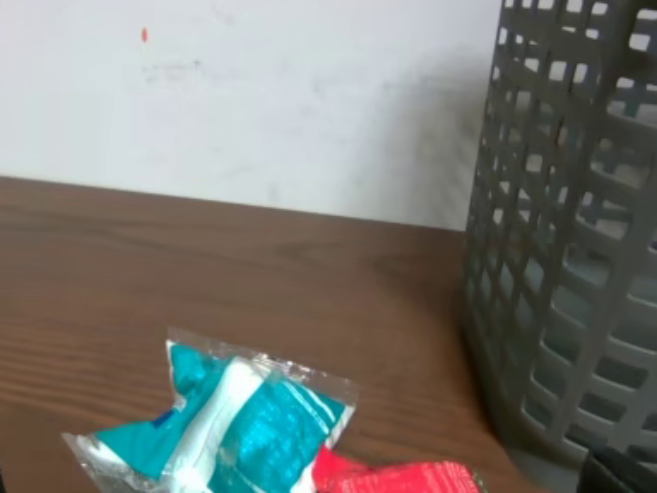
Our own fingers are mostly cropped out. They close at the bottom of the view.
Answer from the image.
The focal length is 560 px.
By how much, and which way, is the dark grey lattice basket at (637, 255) off to the side of the gripper? Answer in m.
=> right: 0.145 m
Are my finger tips less than 0.3 m off from the blue-and-white pack? (Y/N)
=> Y
how far do the fingers have to go forward to get to the dark grey lattice basket
Answer in m.
=> 0.130 m
